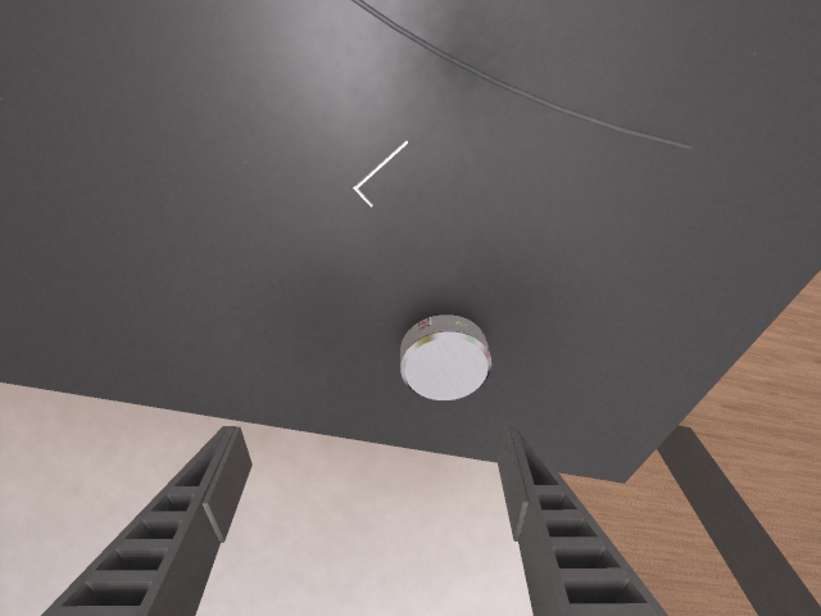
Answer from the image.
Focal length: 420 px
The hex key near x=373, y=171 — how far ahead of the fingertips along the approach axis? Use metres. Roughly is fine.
0.24 m.
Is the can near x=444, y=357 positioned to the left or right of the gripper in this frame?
Right.
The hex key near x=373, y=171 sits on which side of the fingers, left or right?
Left.
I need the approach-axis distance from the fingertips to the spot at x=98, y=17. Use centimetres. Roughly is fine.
24 cm.
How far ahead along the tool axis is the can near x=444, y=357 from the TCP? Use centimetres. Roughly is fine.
21 cm.
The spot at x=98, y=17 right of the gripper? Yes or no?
No.
